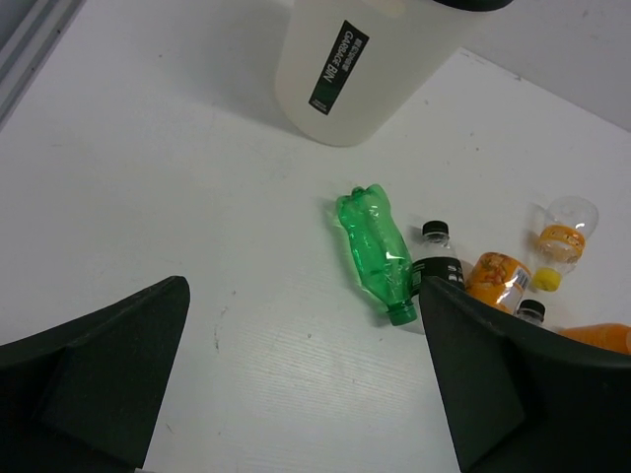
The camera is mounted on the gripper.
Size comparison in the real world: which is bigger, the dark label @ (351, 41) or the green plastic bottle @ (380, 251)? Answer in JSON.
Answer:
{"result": "green plastic bottle"}
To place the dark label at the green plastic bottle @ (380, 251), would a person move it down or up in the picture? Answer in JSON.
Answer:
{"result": "down"}
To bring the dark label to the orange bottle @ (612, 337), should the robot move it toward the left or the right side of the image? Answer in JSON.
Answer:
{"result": "right"}
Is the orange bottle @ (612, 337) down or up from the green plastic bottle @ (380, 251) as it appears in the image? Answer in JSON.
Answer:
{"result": "down"}
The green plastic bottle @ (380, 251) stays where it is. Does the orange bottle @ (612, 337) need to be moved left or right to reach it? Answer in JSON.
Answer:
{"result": "left"}
